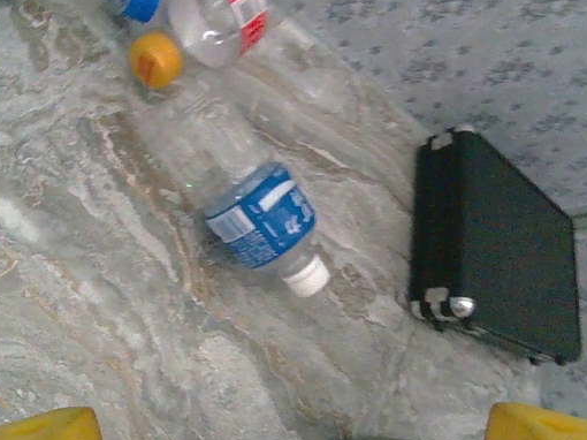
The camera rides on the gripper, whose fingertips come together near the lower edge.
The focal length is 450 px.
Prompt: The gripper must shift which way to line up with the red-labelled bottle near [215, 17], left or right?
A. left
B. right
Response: A

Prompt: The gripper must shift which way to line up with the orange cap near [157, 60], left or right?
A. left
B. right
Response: A

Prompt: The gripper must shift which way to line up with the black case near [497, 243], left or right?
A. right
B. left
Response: A

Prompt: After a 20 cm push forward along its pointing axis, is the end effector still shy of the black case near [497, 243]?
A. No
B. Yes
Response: B

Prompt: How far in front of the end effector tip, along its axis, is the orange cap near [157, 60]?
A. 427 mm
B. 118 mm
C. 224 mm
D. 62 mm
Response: C

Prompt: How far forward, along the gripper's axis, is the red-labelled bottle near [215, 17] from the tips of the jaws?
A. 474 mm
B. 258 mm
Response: B

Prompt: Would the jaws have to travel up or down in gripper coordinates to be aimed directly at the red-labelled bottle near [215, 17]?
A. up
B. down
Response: A

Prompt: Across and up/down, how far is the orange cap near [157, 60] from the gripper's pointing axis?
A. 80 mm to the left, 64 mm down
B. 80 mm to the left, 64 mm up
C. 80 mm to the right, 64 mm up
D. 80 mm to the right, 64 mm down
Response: B

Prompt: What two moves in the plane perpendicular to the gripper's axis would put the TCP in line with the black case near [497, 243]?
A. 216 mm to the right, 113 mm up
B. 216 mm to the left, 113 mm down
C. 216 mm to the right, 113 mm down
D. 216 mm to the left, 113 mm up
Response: C

